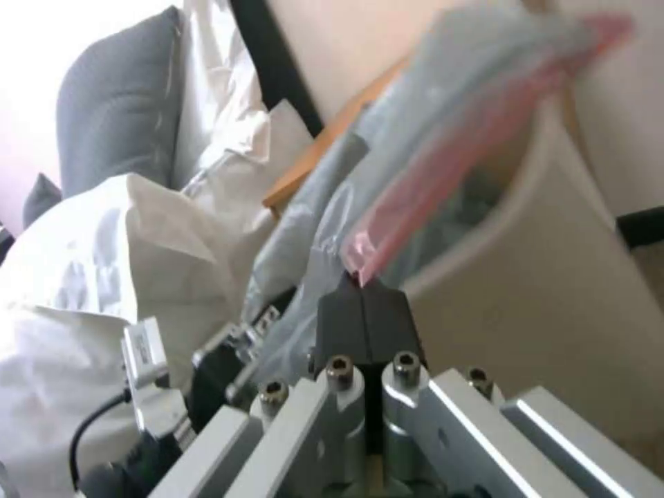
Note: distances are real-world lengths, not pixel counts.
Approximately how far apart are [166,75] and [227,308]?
1.371 feet

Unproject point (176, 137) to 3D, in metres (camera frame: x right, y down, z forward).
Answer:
(-0.328, -0.182, 0.720)

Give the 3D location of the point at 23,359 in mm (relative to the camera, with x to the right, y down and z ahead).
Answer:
(-348, 93, 381)

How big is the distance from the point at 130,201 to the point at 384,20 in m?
0.54

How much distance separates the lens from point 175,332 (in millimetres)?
459

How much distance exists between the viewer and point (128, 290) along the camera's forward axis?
34.3 cm

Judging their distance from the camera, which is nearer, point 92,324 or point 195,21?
point 92,324

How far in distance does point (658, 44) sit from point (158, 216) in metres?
0.71

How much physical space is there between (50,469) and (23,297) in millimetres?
153

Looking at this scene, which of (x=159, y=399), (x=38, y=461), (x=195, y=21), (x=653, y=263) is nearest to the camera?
(x=159, y=399)

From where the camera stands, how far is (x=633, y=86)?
52.2 centimetres

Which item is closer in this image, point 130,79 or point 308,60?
point 130,79

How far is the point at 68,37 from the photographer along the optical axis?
88.4 centimetres

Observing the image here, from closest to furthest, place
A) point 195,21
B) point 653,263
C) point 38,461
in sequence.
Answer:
point 38,461
point 653,263
point 195,21

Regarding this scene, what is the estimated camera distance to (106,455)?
1.287ft

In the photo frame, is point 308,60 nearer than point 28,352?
No

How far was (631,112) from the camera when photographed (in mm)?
537

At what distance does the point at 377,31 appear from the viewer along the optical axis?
679 mm

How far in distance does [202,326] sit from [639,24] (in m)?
0.72

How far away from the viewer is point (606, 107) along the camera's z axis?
55.0 cm

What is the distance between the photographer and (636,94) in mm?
524

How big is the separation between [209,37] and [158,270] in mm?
480

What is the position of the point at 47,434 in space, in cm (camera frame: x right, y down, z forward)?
(-30.9, 15.1, 36.7)
